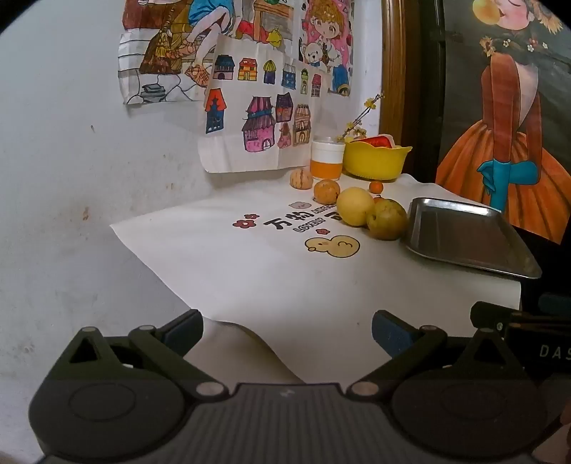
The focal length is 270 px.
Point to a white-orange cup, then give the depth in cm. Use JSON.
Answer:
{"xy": [327, 159], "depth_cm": 59.8}

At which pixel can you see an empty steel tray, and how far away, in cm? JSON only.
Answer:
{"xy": [468, 236], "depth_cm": 35.6}

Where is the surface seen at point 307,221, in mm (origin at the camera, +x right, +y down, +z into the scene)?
(29, -36, 376)

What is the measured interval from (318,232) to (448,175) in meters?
0.78

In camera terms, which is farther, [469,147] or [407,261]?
[469,147]

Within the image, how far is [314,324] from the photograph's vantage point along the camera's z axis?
190 millimetres

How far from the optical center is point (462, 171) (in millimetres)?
787

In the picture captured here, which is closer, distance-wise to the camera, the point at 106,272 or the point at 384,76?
the point at 106,272

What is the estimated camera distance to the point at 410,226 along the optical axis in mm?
357

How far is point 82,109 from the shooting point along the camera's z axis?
0.772 feet

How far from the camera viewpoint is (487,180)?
2.397 ft

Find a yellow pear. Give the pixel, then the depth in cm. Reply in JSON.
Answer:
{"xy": [355, 206], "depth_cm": 34.6}

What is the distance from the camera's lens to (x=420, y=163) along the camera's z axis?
88.7 centimetres

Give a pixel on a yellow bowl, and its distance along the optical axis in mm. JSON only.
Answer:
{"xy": [375, 159], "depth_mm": 605}

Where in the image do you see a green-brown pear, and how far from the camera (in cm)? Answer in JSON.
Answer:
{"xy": [387, 220], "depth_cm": 31.3}

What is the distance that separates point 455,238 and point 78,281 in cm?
57.7

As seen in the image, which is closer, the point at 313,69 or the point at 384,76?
the point at 313,69

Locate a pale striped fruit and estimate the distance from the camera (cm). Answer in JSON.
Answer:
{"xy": [301, 178], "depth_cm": 52.4}

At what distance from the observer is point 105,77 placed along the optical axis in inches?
9.41

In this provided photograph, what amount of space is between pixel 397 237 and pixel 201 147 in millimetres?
337

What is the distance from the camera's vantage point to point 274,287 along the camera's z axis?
231 millimetres

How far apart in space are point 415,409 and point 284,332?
0.459 ft

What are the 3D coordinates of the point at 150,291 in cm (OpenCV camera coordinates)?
(-23.6, 7.6, 41.0)
